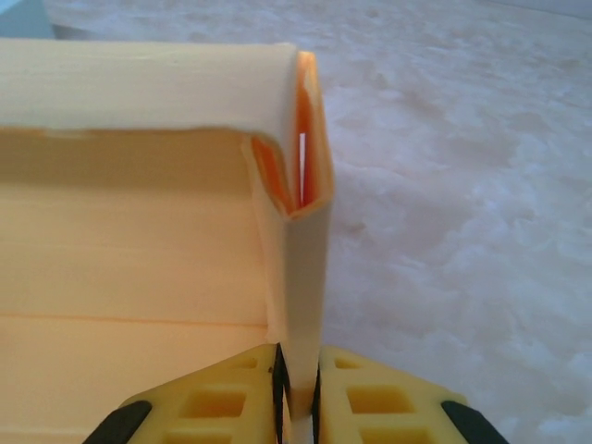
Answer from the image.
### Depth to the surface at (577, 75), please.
About 31.9cm.

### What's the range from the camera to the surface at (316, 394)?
About 7.3cm.

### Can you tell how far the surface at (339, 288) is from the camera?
About 16.8cm.

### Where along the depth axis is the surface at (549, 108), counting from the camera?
About 28.2cm.

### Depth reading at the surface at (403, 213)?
About 19.9cm.

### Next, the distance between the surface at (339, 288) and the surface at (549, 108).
About 24.4cm.

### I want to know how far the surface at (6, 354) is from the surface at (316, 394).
About 12.8cm.

